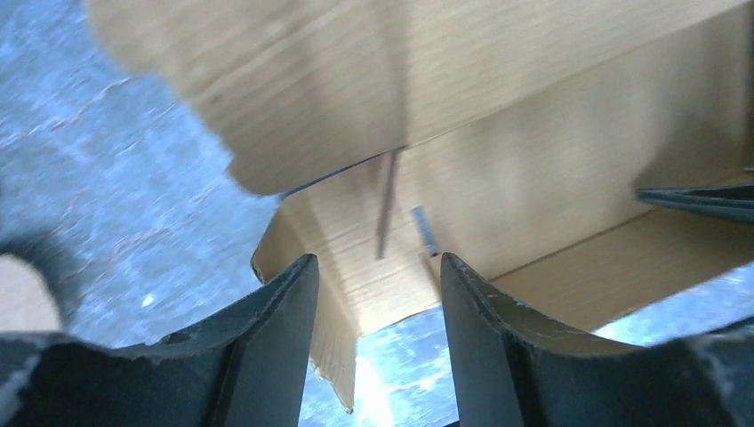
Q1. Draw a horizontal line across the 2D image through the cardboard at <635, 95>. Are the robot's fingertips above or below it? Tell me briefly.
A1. In the 2D image, the robot's fingertips are below the cardboard at <635, 95>.

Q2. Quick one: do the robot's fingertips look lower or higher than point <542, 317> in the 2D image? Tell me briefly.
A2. In the 2D image, the robot's fingertips appear higher than point <542, 317>.

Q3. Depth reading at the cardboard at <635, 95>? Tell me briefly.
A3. Roughly 176 mm.

